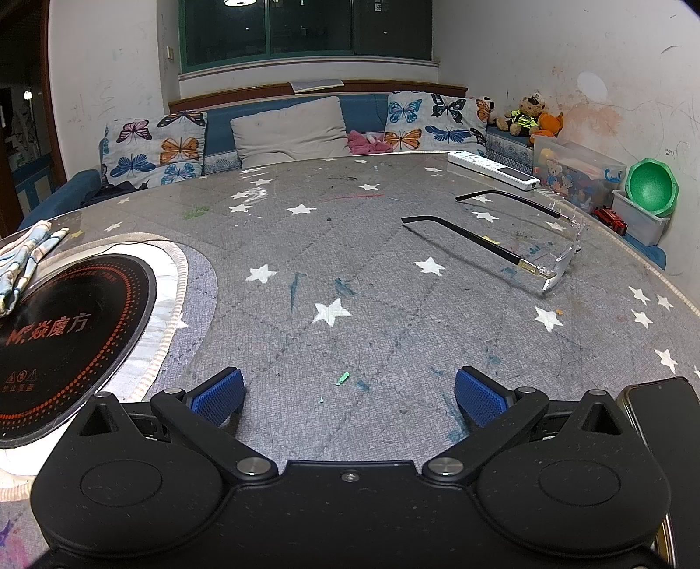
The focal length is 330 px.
Depth reading at point column 584, row 184? Answer in centimeters.
approx. 107.9 cm
How far is it from point column 425, row 255 over to point column 429, row 83? Answer in centimeters.
approx. 233.8 cm
Order point column 425, row 255 and point column 190, row 214 by distance to the camera: which is closest?
point column 425, row 255
Point column 429, row 83 closer than point column 163, row 164?
no
Is point column 438, row 183 farther from the camera than point column 190, row 131?
no
